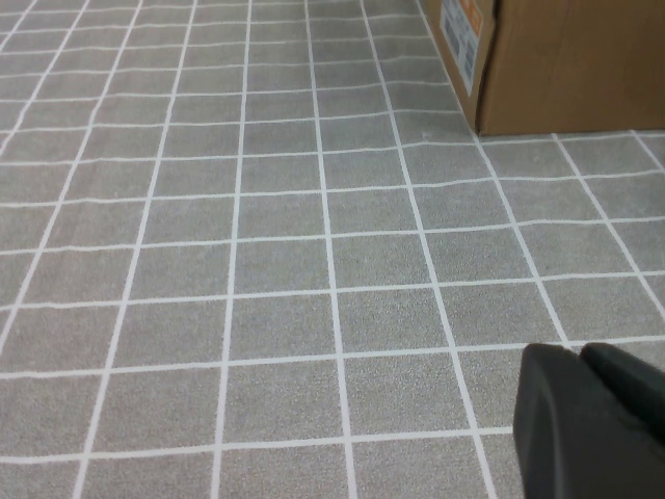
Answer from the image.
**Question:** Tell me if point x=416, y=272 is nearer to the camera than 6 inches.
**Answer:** no

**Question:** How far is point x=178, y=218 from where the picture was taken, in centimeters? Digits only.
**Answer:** 34.1

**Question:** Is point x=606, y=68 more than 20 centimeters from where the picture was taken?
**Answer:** yes

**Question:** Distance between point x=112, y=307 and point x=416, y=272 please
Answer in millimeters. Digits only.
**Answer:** 145

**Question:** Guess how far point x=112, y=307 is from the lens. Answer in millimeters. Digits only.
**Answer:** 295

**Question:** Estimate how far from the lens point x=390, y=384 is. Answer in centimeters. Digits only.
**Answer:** 26.0

